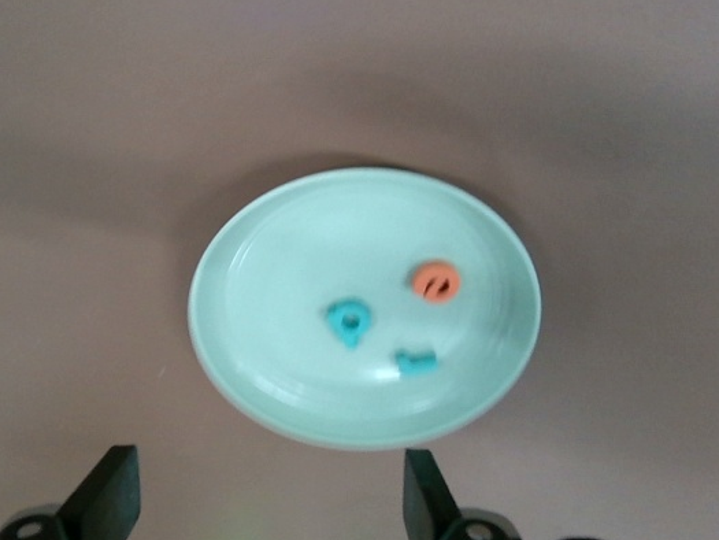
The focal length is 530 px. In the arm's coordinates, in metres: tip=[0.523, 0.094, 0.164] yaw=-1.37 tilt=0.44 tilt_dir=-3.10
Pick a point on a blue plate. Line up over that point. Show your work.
Blue plate: pixel (332, 240)
Going straight down, the gripper lands at: (308, 234)
Error right in the image ≈ 0.014 m
Error up in the image ≈ -0.004 m
Image right, in the arm's axes = (cos(yaw), sin(yaw)) = (cos(-1.37), sin(-1.37)) = (0.199, -0.980)
Image up, in the arm's axes = (-sin(yaw), cos(yaw)) = (0.980, 0.199)
Move = error right · image right + error up · image up = 0.014 · (0.199, -0.980) + (-0.004) · (0.980, 0.199) = (-0.001, -0.015) m
Target = tip + move = (0.523, 0.094) + (-0.001, -0.015) = (0.522, 0.079) m
Distance to move = √((-0.001)² + (-0.015)²) = 0.015 m
Lined up before the move (within 0.02 m)? 0.015 < 0.02, so yes
